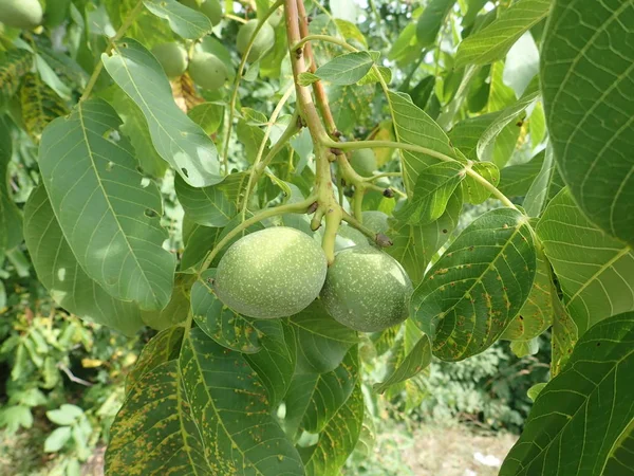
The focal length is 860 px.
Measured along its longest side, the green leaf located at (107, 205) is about 9.8 cm.
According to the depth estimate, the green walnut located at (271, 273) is 36.2 cm from the camera.
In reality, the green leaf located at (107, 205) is 4.9 cm wide.
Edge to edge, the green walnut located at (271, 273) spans 3.8 cm.
